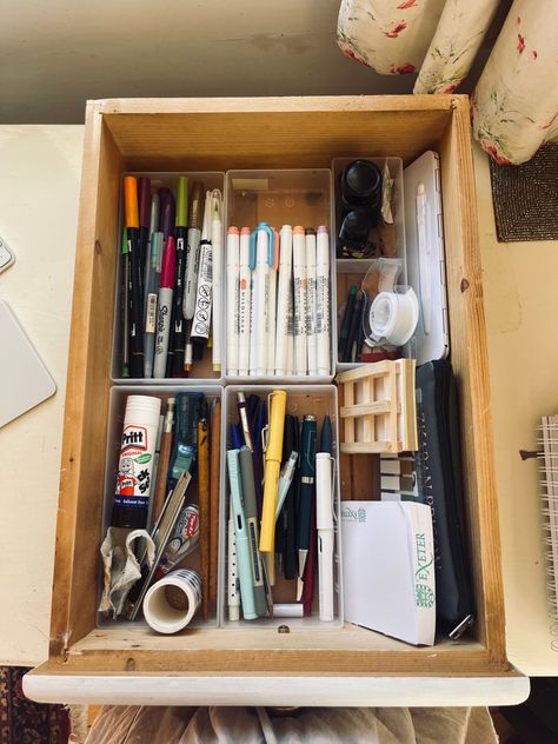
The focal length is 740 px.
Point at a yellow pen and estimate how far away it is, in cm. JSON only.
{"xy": [272, 470], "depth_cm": 63.2}
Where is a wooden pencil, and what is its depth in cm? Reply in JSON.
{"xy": [203, 505], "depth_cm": 64.2}
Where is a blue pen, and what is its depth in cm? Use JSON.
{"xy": [241, 538], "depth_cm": 62.0}
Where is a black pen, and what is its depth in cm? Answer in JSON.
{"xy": [180, 279], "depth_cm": 68.7}
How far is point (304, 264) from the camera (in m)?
0.68
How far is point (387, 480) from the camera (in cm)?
65.9
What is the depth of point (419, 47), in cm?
64.3
